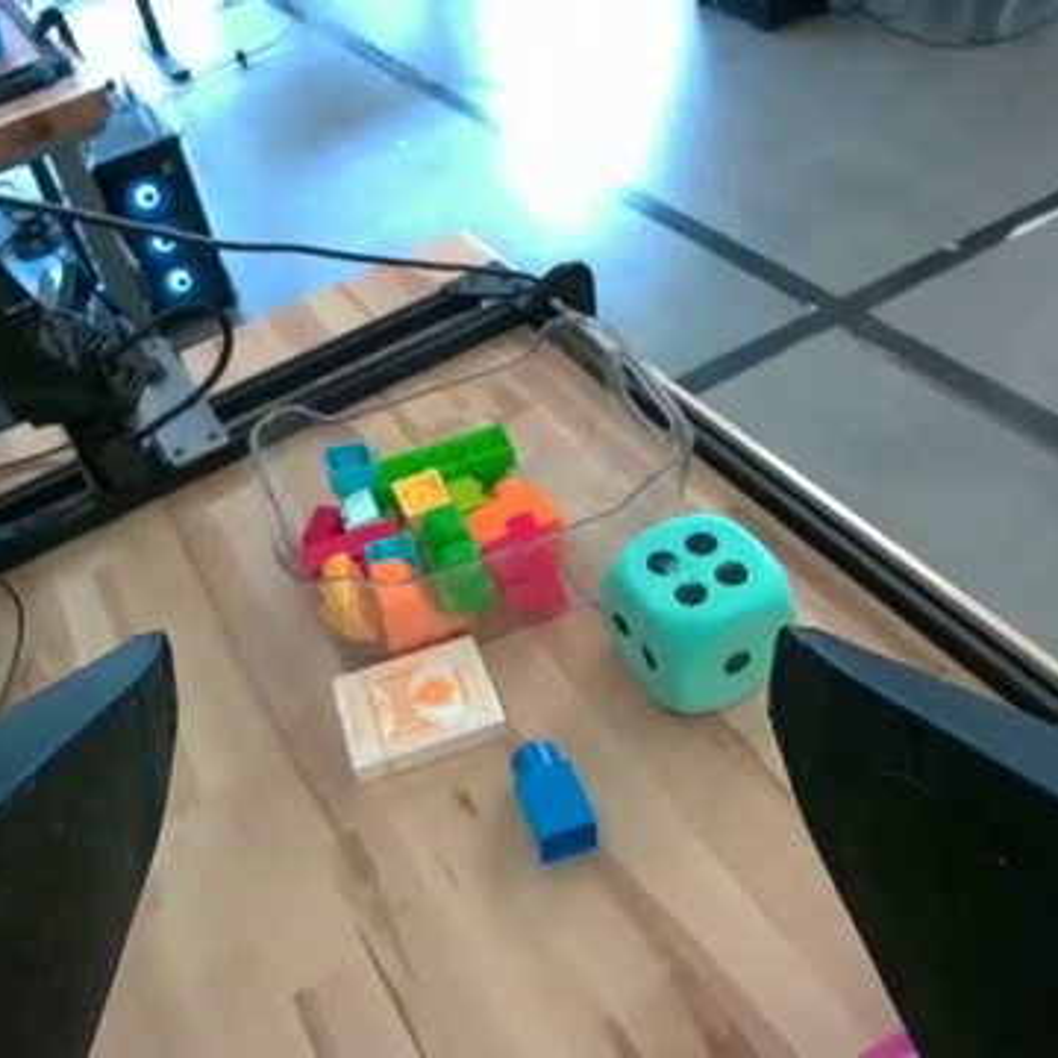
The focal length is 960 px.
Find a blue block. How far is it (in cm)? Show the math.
Location: (551, 794)
Edges: (533, 741), (573, 854)
Span in pixels = sqrt((573 - 533)^2 + (854 - 741)^2) = 120 px
True span: about 6.1 cm
Distance = focal length * true span / span in pixels = 960 * 6.1 / 120 = 48.8 cm
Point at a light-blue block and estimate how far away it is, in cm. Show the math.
Location: (695, 586)
Edges: (648, 532), (752, 689)
Span in pixels = sqrt((752 - 648)^2 + (689 - 532)^2) = 188 px
True span: about 10.4 cm
Distance = focal length * true span / span in pixels = 960 * 10.4 / 188 = 53.1 cm
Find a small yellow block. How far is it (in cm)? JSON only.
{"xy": [421, 489], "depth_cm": 64.3}
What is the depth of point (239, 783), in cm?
57.1
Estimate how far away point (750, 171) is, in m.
2.683
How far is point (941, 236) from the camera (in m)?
2.305
